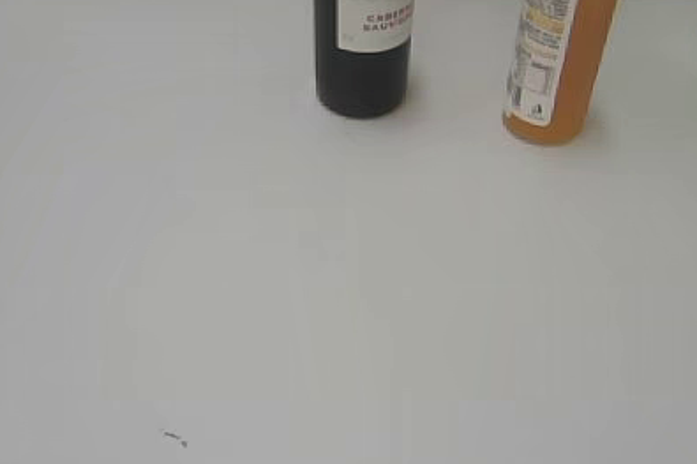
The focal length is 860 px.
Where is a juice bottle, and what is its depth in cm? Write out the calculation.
Pixel: (562, 46)
Endpoints: (516, 33), (602, 51)
Span in the image = √((602 - 516)² + (51 - 33)²) = 88 px
Physical span ≈ 4.9 cm
Distance from the camera = focal length × physical span / span in the image = 860 × 4.9 / 88 = 47.9 cm
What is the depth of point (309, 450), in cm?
37.9
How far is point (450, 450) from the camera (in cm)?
38.4
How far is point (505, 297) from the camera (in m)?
0.446
